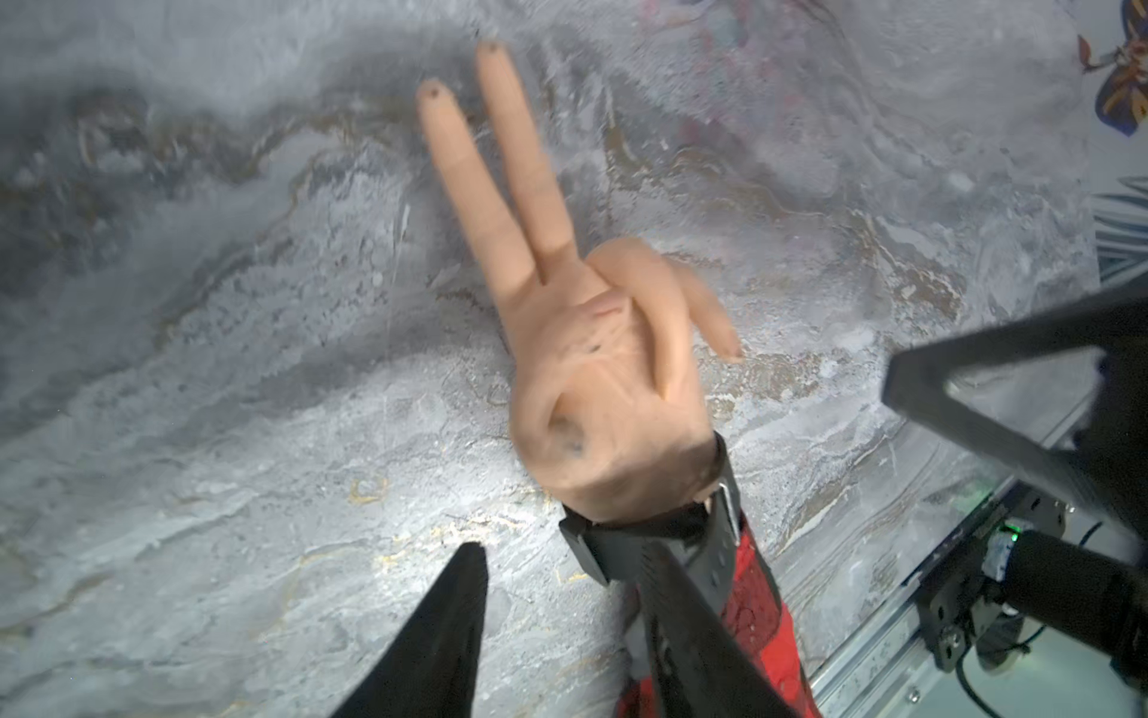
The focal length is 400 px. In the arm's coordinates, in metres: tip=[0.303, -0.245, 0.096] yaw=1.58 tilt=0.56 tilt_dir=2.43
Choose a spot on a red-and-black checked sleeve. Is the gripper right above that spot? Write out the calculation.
Red-and-black checked sleeve: at (755, 614)
Going straight down, the gripper lands at: (487, 452)
Gap right in the image ≈ 0.093 m
Gap up in the image ≈ -0.055 m
Image right, in the arm's axes = (cos(yaw), sin(yaw)) = (cos(1.58), sin(1.58)) = (-0.009, 1.000)
Image up, in the arm's axes = (-sin(yaw), cos(yaw)) = (-1.000, -0.009)
Move = gap right × image right + gap up × image up = 0.093 × (-0.009, 1.000) + (-0.055) × (-1.000, -0.009) = (0.054, 0.093) m
Goal = tip + move = (0.303, -0.245) + (0.054, 0.093) = (0.357, -0.152) m
Length of the move = √(0.054² + 0.093²) = 0.108 m
Lined up (within 0.02 m)? 0.108 ≥ 0.02, so no
